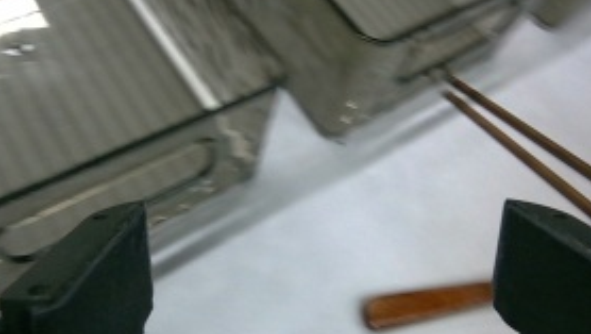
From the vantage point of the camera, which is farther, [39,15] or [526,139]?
[526,139]

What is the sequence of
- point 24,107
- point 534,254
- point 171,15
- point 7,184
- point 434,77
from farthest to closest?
1. point 434,77
2. point 171,15
3. point 24,107
4. point 7,184
5. point 534,254

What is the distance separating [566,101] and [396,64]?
0.159 meters

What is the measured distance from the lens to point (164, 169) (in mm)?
174

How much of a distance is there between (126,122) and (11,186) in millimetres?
61

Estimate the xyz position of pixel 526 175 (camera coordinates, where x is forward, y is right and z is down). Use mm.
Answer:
(272, 135, 5)

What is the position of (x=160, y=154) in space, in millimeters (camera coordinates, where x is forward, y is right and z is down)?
(161, -47, -4)

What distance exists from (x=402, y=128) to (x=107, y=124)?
16.3 centimetres

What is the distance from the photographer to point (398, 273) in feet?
0.745

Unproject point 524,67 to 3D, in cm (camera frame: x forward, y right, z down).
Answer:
(31.6, 15.4, -6.7)

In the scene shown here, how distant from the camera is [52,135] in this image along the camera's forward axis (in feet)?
0.741

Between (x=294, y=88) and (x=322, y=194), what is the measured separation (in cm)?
6.2

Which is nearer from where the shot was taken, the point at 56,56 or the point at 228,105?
the point at 228,105

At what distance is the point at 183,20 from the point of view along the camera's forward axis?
9.52 inches

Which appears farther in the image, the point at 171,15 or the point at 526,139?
the point at 526,139

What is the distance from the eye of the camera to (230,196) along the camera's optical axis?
230 millimetres

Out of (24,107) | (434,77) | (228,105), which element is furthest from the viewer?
(434,77)

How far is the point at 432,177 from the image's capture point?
25.9cm

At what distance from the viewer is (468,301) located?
0.222m

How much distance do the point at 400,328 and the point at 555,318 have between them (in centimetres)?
14.2

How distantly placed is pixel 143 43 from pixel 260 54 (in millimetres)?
84

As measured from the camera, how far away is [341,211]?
238 mm

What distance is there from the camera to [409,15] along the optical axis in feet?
1.035
